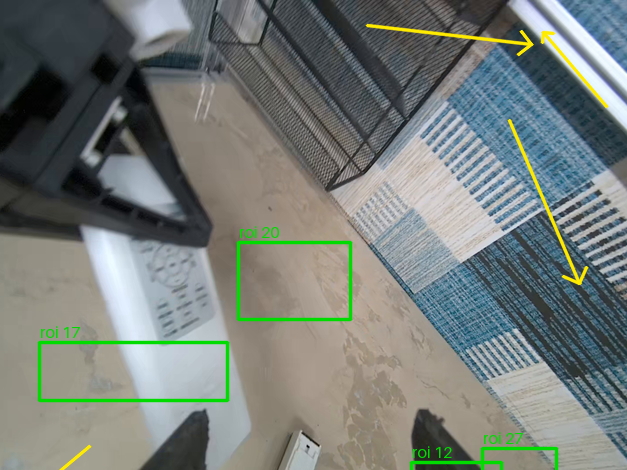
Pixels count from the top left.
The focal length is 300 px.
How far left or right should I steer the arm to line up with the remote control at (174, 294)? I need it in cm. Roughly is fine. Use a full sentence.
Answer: The off-center distance of the remote control at (174, 294) from the gripper centerline is 6 centimetres left.
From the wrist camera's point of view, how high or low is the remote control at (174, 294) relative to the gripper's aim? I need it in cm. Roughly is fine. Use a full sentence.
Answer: In the wrist camera image, the vertical offset of the remote control at (174, 294) from the gripper's pointing line is 1 centimetre up.
